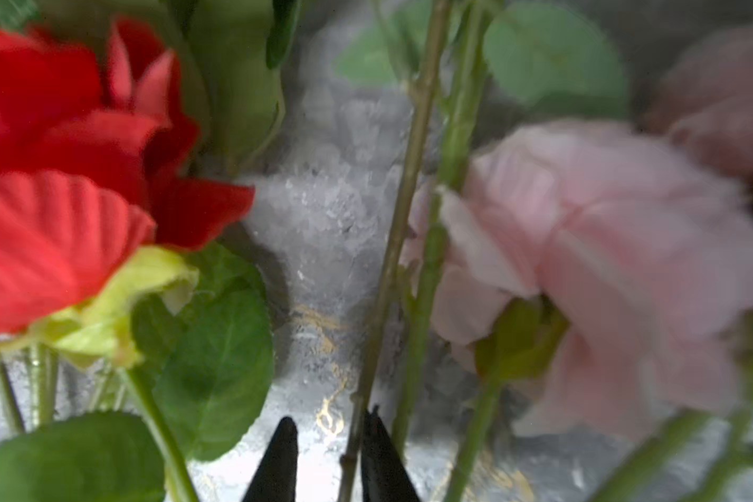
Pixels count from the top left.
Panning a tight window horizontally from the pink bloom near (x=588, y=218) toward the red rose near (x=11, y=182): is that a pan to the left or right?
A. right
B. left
B.
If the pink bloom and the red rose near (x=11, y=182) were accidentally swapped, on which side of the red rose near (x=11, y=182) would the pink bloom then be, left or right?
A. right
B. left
B.
